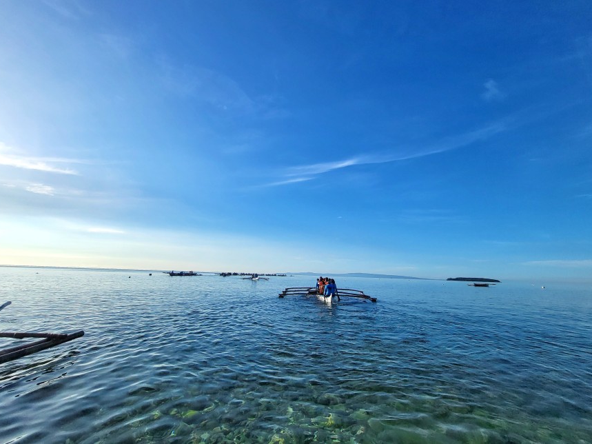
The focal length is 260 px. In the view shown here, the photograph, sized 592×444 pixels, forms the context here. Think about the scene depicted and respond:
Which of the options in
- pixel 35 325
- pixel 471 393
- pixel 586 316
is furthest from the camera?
pixel 586 316

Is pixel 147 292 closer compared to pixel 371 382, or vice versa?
pixel 371 382

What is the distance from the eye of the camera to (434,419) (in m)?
8.11

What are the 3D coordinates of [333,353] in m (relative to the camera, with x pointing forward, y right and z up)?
(14.76, 2.15, -7.66)

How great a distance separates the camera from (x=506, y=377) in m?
12.0

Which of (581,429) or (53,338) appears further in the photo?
(53,338)

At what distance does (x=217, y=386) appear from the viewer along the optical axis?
32.9 ft

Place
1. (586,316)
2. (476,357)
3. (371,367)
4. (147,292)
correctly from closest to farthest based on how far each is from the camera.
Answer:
(371,367), (476,357), (586,316), (147,292)

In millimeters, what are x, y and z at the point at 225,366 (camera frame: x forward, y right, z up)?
(12201, -3290, -6905)

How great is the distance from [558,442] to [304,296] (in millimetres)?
44638

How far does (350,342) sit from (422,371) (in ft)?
18.5

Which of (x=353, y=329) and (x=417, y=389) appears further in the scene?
(x=353, y=329)

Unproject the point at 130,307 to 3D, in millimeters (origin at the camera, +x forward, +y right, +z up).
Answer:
(30467, -19207, -10275)

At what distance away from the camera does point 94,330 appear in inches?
731

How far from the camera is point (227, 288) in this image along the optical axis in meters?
68.5

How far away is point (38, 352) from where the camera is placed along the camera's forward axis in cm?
1391

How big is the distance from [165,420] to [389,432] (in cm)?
653

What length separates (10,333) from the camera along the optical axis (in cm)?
1283

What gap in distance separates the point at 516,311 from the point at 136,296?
60.6 m

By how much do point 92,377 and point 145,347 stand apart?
4.39 m

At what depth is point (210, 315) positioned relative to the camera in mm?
26792

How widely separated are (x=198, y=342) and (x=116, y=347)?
430 cm

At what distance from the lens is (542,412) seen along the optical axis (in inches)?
347
